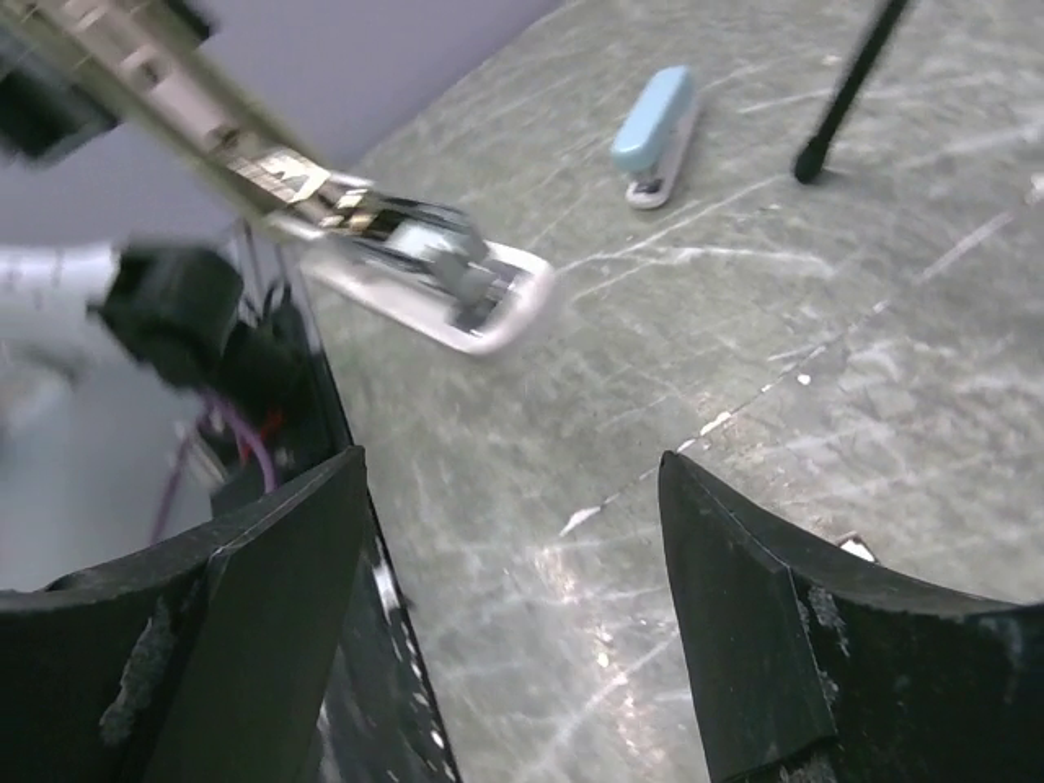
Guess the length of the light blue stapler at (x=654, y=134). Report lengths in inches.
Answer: ~4.1 inches.
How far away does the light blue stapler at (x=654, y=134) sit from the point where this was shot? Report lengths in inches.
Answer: ~16.4 inches.
